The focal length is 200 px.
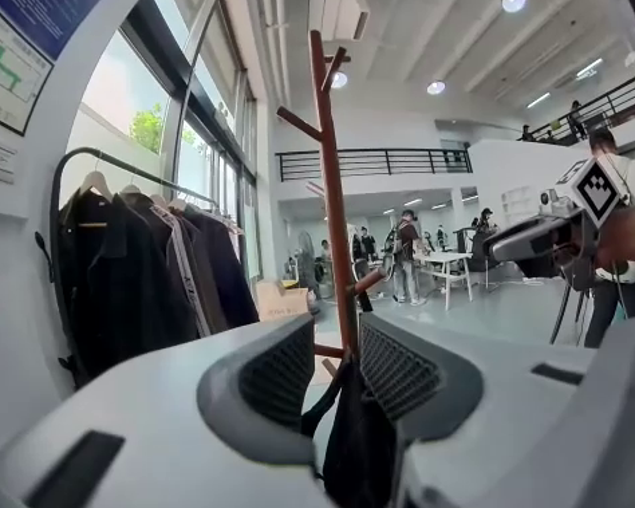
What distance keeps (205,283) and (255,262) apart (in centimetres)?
307.9

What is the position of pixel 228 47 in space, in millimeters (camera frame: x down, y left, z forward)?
(-3188, 1518, 2077)

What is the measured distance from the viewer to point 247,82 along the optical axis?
10.174ft

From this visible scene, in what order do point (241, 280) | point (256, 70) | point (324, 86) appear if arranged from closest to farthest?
point (324, 86) < point (241, 280) < point (256, 70)

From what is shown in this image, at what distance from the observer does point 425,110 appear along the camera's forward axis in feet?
15.019

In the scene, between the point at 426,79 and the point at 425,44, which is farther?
the point at 426,79

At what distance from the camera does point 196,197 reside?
98.7cm

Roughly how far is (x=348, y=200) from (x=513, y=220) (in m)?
4.447

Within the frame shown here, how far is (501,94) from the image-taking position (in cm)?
391.8

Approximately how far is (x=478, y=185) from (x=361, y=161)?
3865 millimetres

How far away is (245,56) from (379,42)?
10.196 ft

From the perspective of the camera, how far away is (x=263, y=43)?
7.626ft

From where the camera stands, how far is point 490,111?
4482mm

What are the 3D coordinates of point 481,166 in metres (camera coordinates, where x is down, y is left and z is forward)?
(-2.503, -5.050, 4.693)

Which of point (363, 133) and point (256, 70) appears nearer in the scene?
point (256, 70)

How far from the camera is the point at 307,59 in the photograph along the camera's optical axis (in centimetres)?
328.5

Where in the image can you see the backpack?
(358,453)

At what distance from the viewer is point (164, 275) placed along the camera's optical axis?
1.498ft
